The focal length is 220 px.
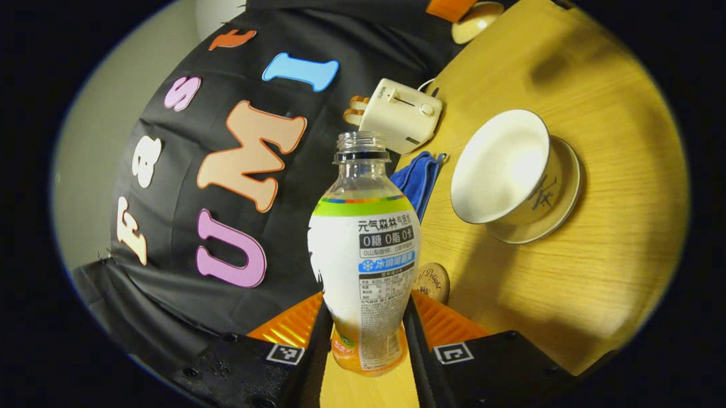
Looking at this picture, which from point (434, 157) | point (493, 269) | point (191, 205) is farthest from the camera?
point (191, 205)

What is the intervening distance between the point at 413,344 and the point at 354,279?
48 mm

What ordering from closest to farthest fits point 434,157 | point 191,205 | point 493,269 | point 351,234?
point 351,234 → point 493,269 → point 434,157 → point 191,205

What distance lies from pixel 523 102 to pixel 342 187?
0.219 m

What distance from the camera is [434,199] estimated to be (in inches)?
11.78

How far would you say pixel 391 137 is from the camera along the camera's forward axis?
440 mm

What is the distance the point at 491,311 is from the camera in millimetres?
114

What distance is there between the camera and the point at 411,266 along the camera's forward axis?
3.83 inches

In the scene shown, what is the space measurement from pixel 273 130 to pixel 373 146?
0.653m

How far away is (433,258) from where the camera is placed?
0.224m

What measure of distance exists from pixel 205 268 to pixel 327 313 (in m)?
0.759

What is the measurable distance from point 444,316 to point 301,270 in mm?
637

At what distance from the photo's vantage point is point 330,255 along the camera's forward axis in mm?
91

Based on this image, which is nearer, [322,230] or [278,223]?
[322,230]

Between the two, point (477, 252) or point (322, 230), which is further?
point (477, 252)

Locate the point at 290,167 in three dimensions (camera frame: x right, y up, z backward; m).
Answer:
(-0.235, 0.135, -0.658)

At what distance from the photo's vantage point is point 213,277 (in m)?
0.597

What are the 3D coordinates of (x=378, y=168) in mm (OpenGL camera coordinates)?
(8, 20, -103)

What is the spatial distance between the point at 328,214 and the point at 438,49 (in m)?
0.957

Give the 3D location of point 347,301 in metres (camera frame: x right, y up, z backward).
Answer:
(-0.008, -0.054, -0.094)

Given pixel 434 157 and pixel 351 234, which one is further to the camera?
pixel 434 157

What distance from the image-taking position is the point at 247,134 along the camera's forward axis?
608mm

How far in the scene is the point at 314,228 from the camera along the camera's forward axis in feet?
0.321
